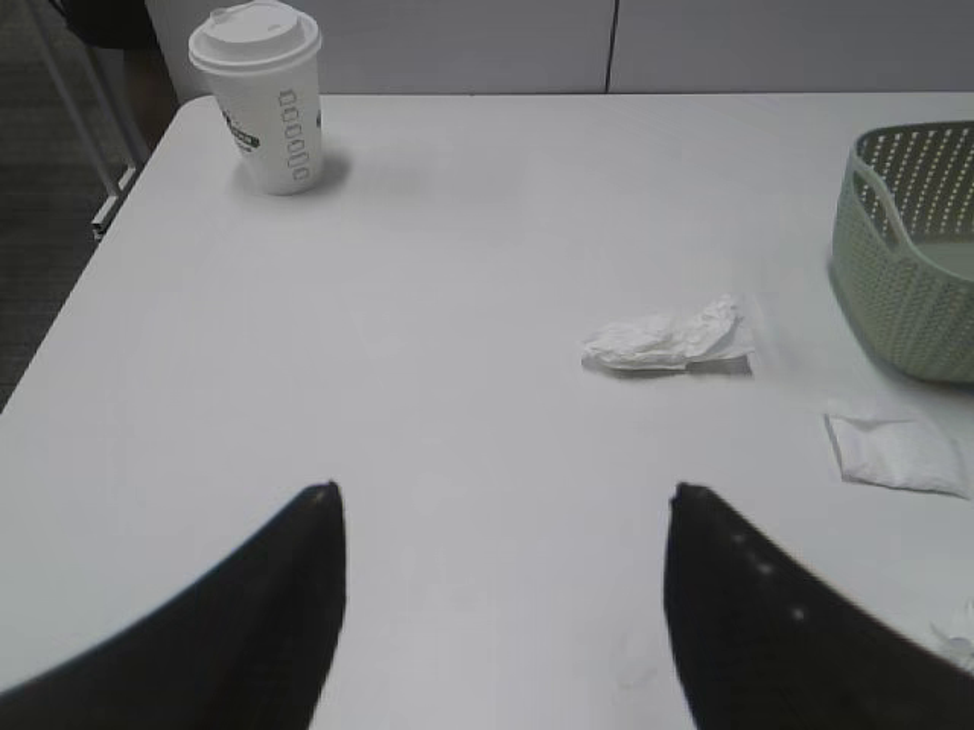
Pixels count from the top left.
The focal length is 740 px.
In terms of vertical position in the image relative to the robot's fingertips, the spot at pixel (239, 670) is further down.
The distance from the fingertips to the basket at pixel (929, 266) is 0.361 metres.
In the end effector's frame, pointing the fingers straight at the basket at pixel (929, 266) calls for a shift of 0.224 metres right and 0.027 metres down.
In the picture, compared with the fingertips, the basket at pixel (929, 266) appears higher.
